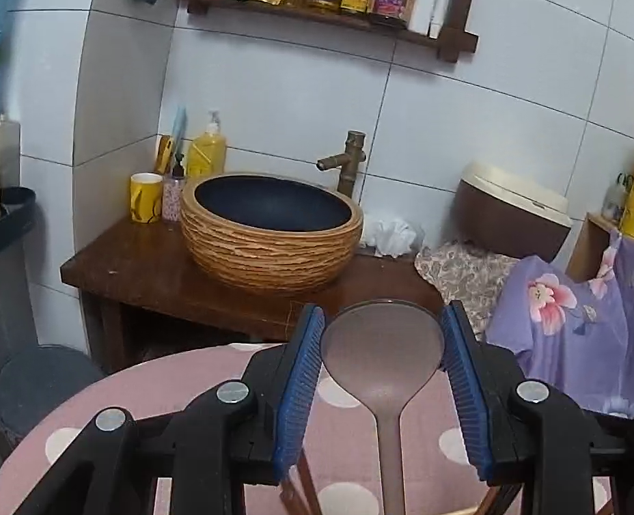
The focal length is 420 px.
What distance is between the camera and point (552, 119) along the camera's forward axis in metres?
0.967

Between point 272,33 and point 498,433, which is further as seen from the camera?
point 272,33

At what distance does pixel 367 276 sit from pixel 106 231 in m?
0.616

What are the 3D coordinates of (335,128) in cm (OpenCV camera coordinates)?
(4.2, -32.7, 103.0)

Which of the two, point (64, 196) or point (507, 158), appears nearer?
point (64, 196)

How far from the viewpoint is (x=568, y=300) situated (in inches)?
27.37

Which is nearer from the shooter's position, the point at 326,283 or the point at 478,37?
the point at 326,283

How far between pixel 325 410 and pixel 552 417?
1.698ft

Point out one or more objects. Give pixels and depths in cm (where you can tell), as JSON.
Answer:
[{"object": "grey translucent plastic spoon", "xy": [387, 363], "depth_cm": 10.9}, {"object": "pink polka-dot desk", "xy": [123, 404]}, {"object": "woven-sided basin", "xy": [272, 233], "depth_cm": 70.1}]

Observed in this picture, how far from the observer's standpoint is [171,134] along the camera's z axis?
1.024 meters

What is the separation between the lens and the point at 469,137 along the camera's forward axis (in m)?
1.012

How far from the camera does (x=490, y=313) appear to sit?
792 millimetres

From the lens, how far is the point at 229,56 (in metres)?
0.970

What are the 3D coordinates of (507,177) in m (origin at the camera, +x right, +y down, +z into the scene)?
(0.426, -0.176, 0.858)

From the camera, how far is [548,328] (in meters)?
0.677

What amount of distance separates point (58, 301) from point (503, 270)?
3.295 feet

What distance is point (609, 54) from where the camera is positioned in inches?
34.04

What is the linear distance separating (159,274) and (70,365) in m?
0.360
